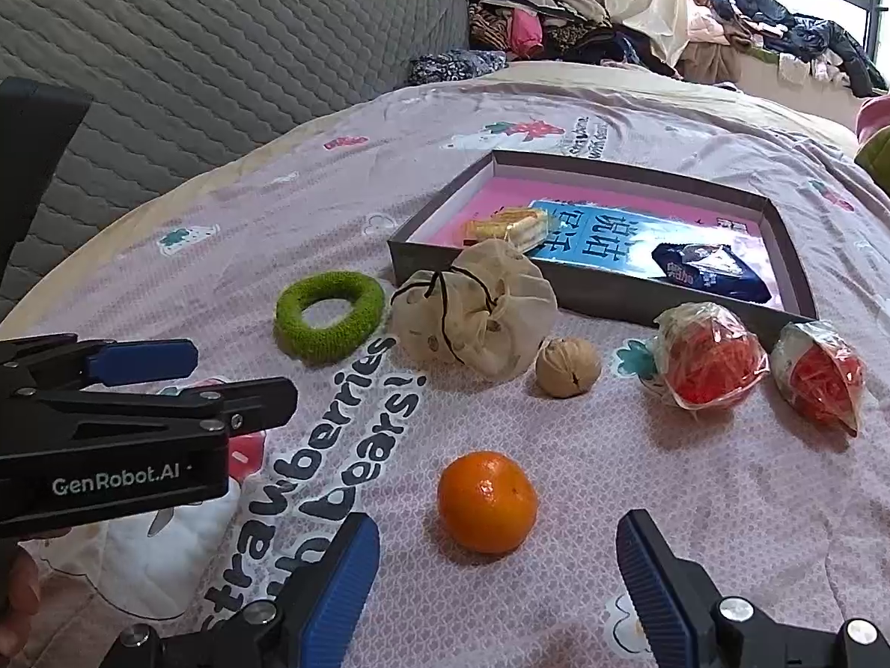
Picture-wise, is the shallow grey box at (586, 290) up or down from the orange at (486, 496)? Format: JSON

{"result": "up"}

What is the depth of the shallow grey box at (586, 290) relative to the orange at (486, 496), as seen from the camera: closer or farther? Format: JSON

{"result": "farther"}

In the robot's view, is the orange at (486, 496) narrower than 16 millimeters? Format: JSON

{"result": false}

